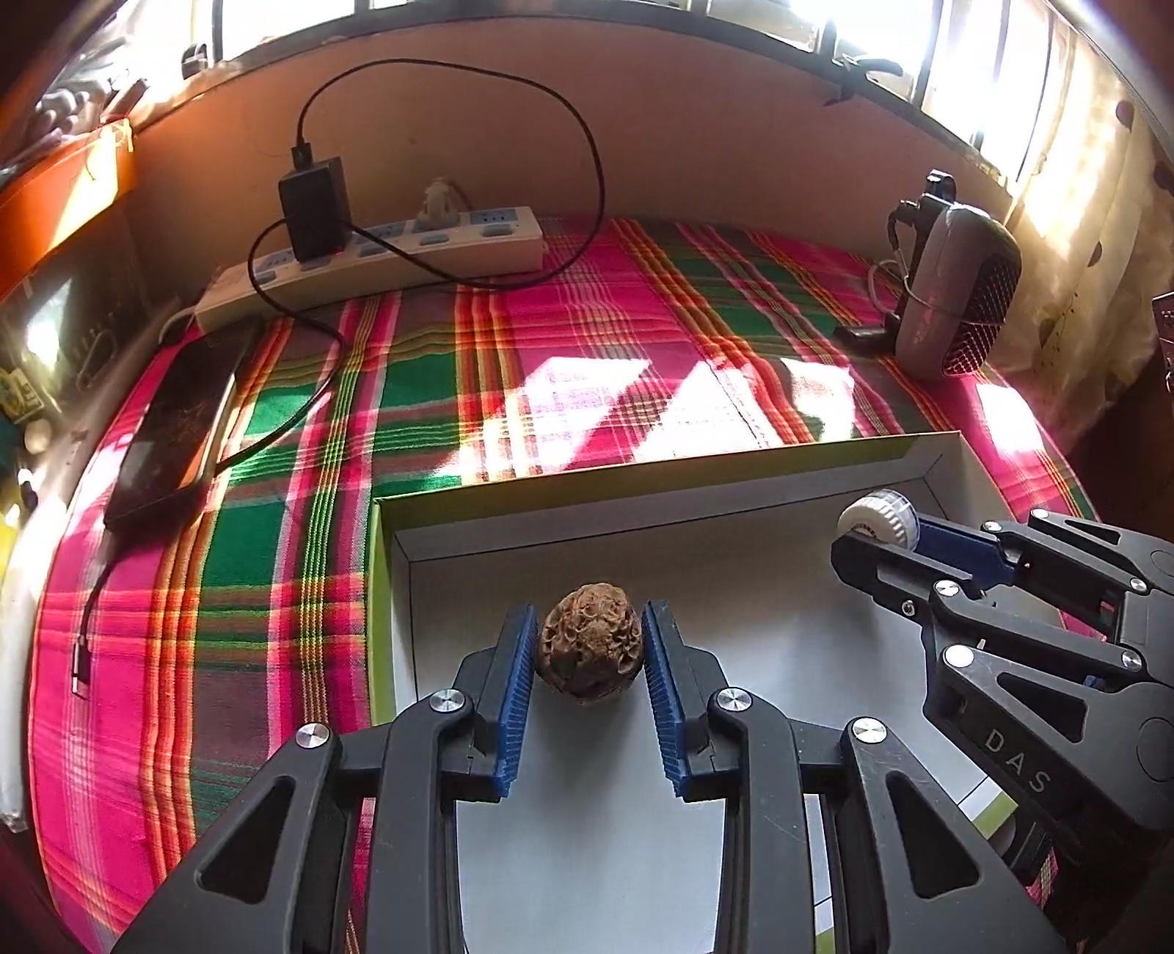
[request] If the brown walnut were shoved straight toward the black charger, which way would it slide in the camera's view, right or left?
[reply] left
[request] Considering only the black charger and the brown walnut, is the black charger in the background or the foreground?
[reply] the background
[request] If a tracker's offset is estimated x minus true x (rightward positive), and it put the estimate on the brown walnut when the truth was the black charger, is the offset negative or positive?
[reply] positive
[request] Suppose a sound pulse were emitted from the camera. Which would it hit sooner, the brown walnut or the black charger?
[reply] the brown walnut
